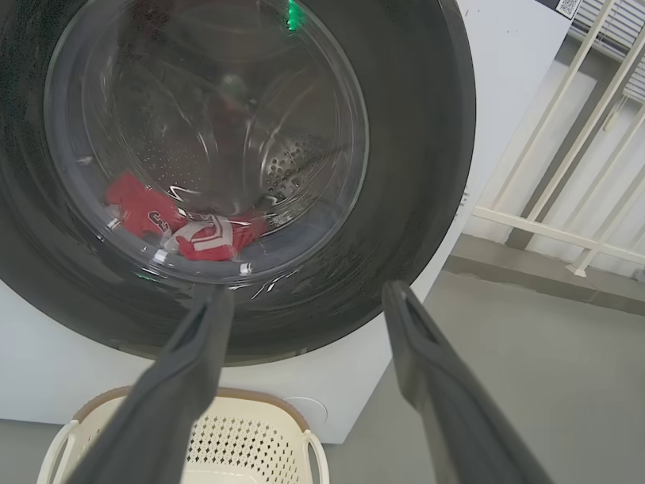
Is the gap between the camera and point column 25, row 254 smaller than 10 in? No.
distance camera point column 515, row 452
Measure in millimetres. 56 mm.
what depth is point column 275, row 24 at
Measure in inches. 13.1 in.
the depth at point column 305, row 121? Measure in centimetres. 39.6 cm.
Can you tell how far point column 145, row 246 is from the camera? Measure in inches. 17.0 in.
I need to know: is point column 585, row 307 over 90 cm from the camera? Yes.
